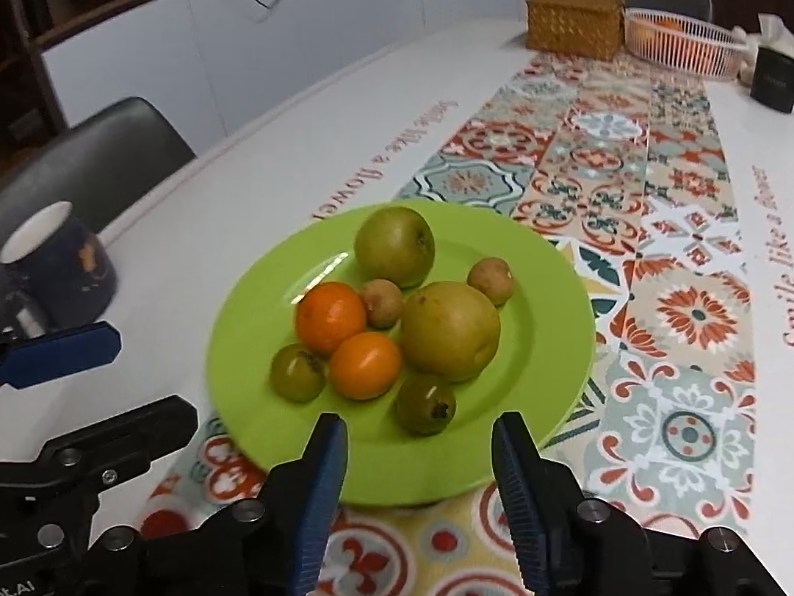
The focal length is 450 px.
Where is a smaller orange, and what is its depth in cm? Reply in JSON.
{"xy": [366, 366], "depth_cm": 21.4}
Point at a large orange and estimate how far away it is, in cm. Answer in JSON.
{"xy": [329, 312], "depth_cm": 23.1}
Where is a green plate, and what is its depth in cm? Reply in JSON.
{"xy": [537, 375], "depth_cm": 21.9}
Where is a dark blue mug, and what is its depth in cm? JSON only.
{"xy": [59, 270], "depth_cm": 26.0}
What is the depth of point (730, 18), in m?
1.407
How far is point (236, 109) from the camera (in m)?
1.059
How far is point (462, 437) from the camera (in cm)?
20.1
